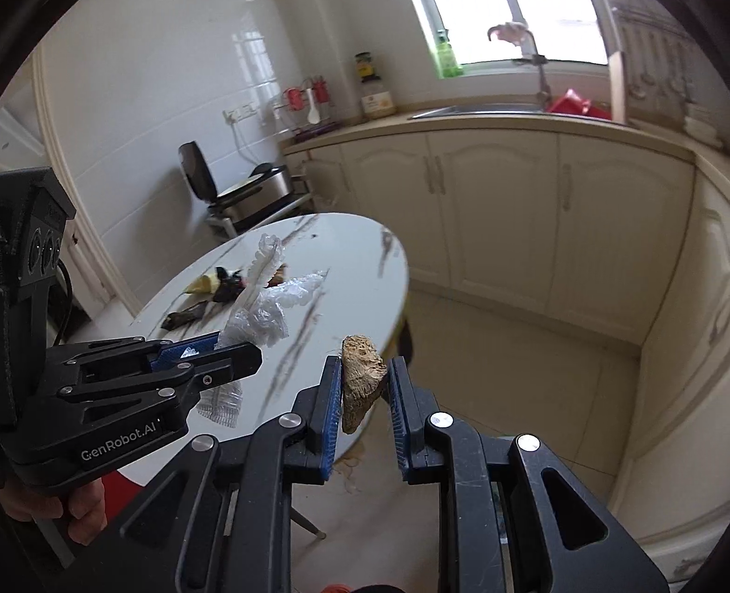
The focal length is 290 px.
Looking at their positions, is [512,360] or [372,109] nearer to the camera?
[512,360]

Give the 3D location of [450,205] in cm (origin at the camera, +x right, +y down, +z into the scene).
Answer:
(27.7, -29.3, 86.5)

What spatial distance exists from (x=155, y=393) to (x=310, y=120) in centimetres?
136.5

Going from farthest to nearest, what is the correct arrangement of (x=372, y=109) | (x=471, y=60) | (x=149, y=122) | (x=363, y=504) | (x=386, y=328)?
(x=372, y=109) > (x=471, y=60) > (x=149, y=122) > (x=363, y=504) > (x=386, y=328)

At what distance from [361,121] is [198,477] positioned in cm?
149.7

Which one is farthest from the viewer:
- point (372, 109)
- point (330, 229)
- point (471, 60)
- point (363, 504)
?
point (372, 109)

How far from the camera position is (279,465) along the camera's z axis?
0.060 meters

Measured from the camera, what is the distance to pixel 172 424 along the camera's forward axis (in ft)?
0.262

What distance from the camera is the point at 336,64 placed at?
1.058 m

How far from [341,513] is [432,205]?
1.006m

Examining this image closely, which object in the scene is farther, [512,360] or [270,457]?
[512,360]

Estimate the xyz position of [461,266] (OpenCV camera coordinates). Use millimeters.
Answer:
(352, -109, 1005)

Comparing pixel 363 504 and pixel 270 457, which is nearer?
pixel 270 457

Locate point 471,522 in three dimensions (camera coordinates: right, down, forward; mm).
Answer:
(22, 47, 43)

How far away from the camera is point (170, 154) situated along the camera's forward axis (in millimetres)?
866

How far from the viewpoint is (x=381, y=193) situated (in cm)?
102.0

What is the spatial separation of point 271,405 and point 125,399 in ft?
0.478

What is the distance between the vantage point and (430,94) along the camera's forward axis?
3.540 feet

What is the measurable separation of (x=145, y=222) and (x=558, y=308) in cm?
157.6

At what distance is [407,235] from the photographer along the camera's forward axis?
1081 mm

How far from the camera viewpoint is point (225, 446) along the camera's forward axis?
68 mm

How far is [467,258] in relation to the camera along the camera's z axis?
96.3 centimetres

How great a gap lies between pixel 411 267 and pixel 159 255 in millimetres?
1071
